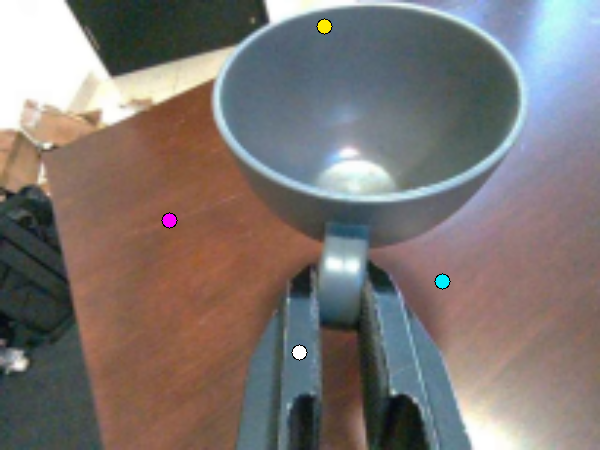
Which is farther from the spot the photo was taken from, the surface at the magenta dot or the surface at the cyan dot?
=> the surface at the magenta dot
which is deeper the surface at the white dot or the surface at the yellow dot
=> the surface at the yellow dot
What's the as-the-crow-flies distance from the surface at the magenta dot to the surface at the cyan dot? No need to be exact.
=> 0.19 m
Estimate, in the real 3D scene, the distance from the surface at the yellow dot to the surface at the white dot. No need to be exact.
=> 0.12 m
